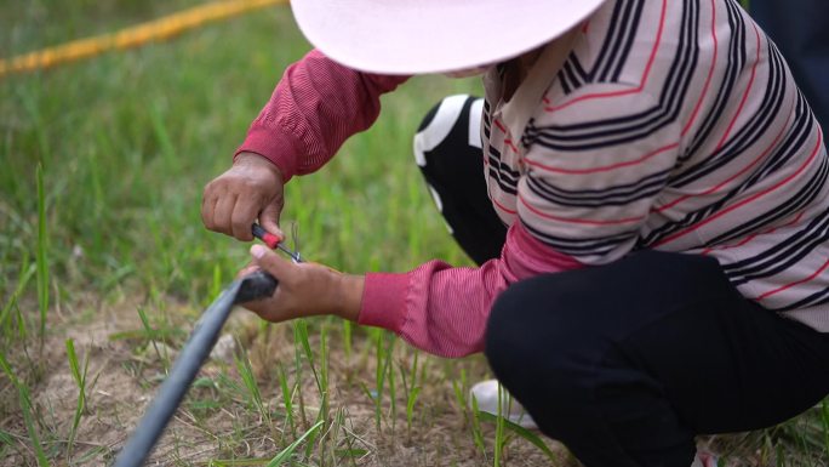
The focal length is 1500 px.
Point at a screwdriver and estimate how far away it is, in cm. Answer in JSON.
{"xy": [274, 241], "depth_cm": 166.3}
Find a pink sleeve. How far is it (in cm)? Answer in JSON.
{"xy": [453, 295], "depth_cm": 161.4}
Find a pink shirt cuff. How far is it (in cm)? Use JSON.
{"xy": [384, 301], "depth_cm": 160.7}
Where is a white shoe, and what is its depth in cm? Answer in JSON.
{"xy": [507, 404], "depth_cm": 191.6}
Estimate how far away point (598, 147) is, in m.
1.487
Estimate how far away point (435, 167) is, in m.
1.976
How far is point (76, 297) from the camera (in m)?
2.193
